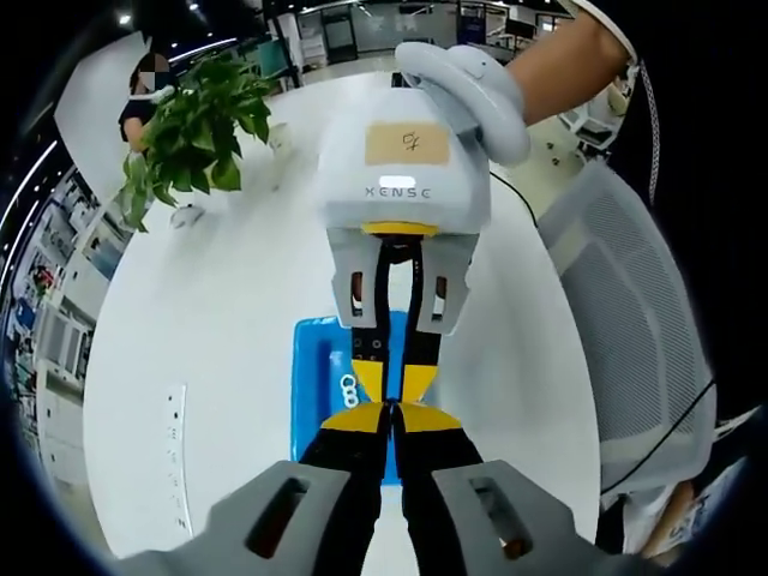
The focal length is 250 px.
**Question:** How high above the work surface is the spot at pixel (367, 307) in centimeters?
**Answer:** It's 15.1 centimetres up.

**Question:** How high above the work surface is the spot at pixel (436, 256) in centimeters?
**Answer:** It's 17.1 centimetres up.

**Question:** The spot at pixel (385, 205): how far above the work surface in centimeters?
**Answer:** Its height is 23.4 centimetres.

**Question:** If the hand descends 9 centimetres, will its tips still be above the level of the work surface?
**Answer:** Yes.

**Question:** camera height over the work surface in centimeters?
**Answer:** The camera is at 28.3 centimetres.

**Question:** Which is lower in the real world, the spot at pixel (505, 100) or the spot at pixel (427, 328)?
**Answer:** It's the spot at pixel (427, 328).

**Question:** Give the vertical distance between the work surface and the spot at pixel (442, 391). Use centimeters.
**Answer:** Its height is 0.0 centimetres.

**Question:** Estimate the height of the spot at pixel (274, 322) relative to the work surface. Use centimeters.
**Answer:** It's 0.0 centimetres up.

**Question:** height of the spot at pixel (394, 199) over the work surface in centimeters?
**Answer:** Its height is 23.6 centimetres.

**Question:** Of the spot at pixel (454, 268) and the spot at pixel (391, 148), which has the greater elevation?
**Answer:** It's the spot at pixel (391, 148).

